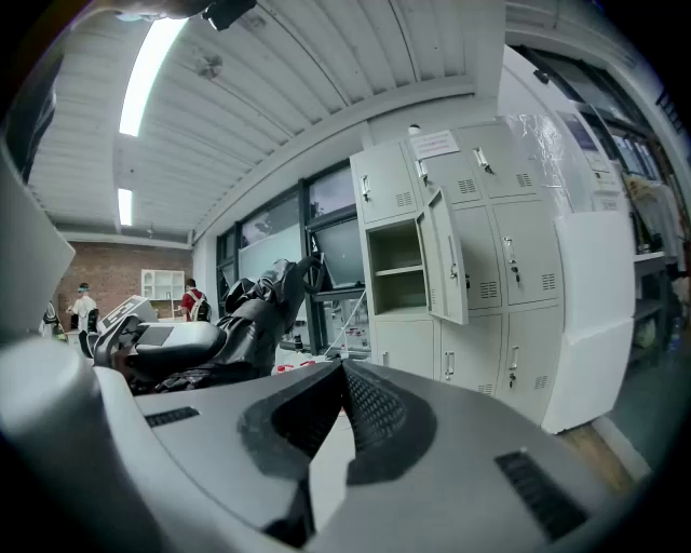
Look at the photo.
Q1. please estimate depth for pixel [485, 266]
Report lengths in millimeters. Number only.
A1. 527

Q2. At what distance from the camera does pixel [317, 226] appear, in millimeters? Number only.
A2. 1769

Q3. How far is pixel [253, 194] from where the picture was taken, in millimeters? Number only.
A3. 2108

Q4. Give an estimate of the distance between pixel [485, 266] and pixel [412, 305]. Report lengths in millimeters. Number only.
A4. 559

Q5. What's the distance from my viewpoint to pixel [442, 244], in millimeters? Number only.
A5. 500

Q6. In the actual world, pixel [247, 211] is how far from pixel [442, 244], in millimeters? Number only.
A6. 3010

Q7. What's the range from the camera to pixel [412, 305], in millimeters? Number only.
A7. 1026

